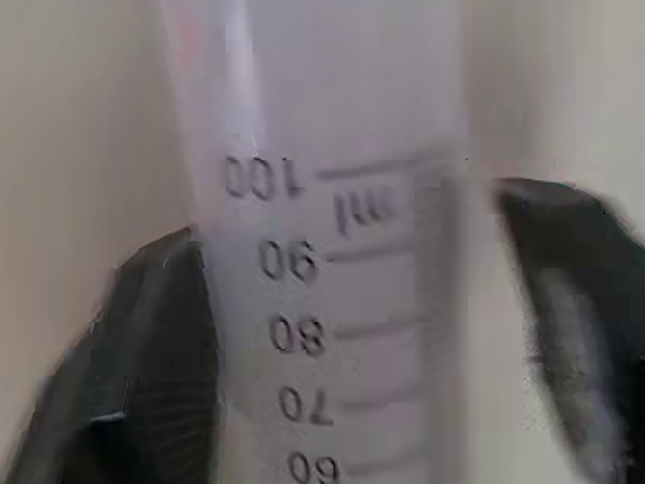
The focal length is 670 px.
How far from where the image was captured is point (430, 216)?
3.26 inches

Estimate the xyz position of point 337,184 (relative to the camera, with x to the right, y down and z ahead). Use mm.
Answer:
(2, -7, 79)

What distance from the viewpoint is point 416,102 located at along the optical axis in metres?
0.079

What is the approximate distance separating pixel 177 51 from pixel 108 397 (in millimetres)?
40

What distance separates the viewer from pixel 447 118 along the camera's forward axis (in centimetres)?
8.2

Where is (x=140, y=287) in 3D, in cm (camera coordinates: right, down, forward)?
(-2.1, 0.5, 7.8)

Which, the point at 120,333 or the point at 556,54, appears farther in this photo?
the point at 556,54

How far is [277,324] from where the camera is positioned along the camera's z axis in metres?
0.085

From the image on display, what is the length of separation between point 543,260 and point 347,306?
0.024 metres

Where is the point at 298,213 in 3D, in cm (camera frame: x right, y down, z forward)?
(-0.3, -0.4, 8.0)

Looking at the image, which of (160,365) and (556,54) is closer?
(160,365)

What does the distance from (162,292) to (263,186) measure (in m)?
0.017

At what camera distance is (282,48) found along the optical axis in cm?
7.5

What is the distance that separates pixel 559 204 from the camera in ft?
0.280

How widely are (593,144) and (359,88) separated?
4.4cm

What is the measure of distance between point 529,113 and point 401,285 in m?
0.036

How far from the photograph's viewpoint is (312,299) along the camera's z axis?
83 millimetres

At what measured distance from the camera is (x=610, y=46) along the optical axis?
9.8 centimetres

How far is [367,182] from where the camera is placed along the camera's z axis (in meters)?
0.079

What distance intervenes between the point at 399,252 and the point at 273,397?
1.02 inches
